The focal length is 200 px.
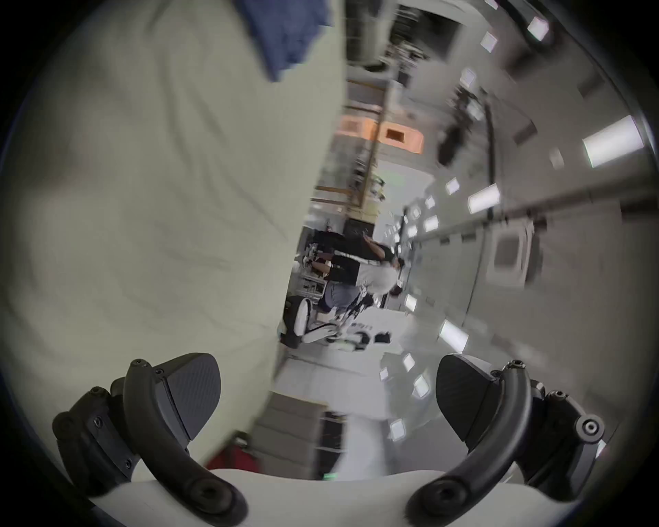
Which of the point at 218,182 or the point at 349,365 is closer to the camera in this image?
the point at 218,182

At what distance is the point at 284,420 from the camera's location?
778 mm

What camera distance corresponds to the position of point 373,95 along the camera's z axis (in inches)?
81.20

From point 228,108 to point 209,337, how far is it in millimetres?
500

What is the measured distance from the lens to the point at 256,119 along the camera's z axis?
0.321 metres

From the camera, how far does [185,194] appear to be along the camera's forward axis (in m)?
0.241

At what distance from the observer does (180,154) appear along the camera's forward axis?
0.662 ft

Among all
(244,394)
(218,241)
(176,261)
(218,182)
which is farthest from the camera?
(244,394)

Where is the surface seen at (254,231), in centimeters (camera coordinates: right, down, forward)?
(-20.2, -8.8, 49.6)

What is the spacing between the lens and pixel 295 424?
77.0 cm

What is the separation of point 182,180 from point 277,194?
12.99 inches

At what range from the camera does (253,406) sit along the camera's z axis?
769 mm

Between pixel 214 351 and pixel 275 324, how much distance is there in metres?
0.490

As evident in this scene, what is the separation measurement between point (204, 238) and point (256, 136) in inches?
9.56

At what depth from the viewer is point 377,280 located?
9.299ft

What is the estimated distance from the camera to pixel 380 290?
2845 mm

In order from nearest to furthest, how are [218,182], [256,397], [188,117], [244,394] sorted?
[188,117]
[218,182]
[244,394]
[256,397]

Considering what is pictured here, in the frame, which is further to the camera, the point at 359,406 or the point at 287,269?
the point at 359,406

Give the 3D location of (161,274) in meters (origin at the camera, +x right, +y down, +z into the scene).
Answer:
(-0.271, 0.018, 0.237)

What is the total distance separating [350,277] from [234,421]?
2.580m

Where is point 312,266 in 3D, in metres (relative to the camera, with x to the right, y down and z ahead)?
(-0.274, 0.036, 3.173)

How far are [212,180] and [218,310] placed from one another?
308 mm

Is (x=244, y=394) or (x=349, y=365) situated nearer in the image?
(x=244, y=394)
